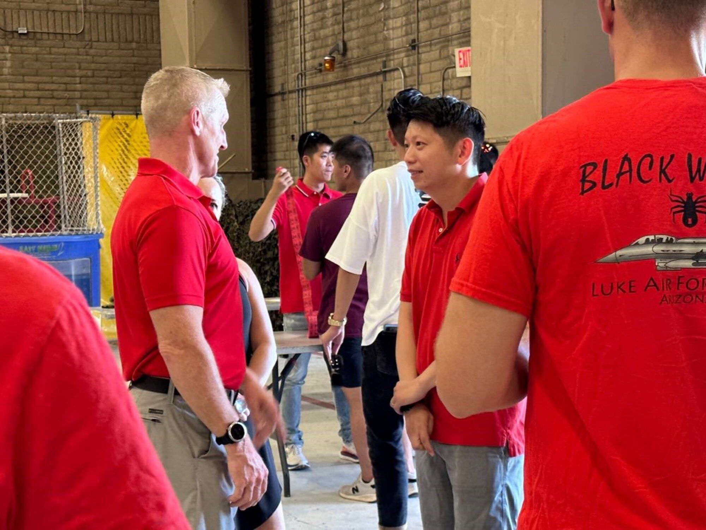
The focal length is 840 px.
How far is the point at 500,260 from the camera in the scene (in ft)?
4.00

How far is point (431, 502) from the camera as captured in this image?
7.93 feet

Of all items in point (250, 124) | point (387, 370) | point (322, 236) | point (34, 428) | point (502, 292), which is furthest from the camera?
point (250, 124)

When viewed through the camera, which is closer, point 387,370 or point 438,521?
point 438,521

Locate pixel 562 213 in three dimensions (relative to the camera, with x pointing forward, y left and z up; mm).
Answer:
(1178, -294, 72)

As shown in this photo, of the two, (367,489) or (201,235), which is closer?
(201,235)

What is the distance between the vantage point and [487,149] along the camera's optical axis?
2.79m

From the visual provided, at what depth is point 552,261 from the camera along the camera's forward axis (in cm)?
120

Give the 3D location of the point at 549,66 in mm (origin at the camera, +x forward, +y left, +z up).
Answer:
(5484, -1283, 1293)

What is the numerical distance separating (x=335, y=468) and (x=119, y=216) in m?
3.29

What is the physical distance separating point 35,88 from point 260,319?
11.3m

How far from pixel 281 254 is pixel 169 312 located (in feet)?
10.7

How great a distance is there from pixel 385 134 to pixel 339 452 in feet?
15.0

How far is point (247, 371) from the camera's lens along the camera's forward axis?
2227mm

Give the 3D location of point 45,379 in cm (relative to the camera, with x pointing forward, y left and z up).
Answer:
(62, 23, -8)

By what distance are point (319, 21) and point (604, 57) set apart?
18.6ft

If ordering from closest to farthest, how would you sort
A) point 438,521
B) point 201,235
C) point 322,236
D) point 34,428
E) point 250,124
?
point 34,428
point 201,235
point 438,521
point 322,236
point 250,124

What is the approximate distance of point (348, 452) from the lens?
518 cm

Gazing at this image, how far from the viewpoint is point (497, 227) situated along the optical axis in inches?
48.3

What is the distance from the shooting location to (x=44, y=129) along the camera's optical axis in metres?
12.6

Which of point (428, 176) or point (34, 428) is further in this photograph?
point (428, 176)

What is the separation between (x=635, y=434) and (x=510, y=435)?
1105mm

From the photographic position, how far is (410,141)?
264cm
